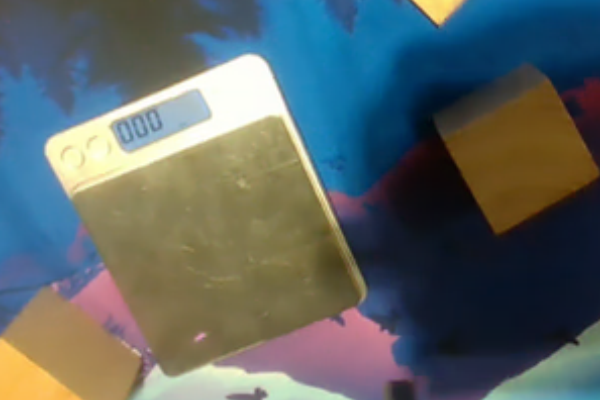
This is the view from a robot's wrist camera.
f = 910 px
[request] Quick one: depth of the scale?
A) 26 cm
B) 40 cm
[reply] B) 40 cm
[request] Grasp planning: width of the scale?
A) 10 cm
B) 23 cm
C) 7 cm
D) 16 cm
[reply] A) 10 cm
